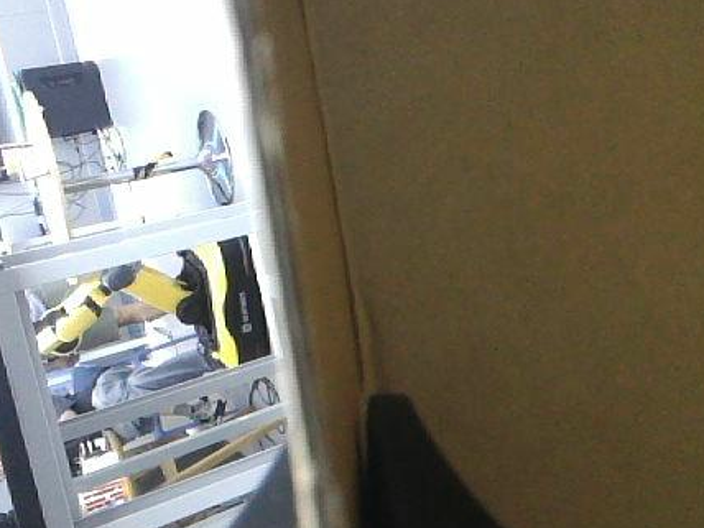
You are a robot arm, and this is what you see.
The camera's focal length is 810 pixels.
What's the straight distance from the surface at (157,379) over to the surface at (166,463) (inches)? about 28 inches
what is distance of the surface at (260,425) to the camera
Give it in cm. about 311 centimetres
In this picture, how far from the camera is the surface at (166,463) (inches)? about 115 inches
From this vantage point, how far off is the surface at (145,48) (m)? about 4.10 metres
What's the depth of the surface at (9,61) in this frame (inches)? about 191 inches
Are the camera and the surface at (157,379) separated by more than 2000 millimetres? yes
